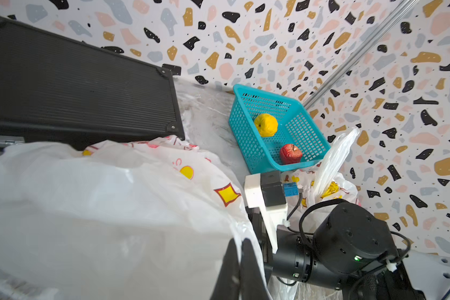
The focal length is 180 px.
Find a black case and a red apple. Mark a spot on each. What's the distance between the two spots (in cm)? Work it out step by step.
Black case: pixel (69, 93), depth ≈ 27.1 cm
Red apple: pixel (290, 154), depth ≈ 55.5 cm
Difference in the image plane ≈ 41.9 cm
Depth difference = 55.5 - 27.1 = 28.4 cm
Distance = √(difference in the image plane² + depth difference²) = √(41.9² + 28.4²) = 50.6 cm
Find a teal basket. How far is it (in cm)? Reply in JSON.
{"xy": [299, 132], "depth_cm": 68.7}
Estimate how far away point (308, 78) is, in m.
0.78
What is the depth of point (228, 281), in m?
0.07
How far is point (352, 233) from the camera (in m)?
0.19
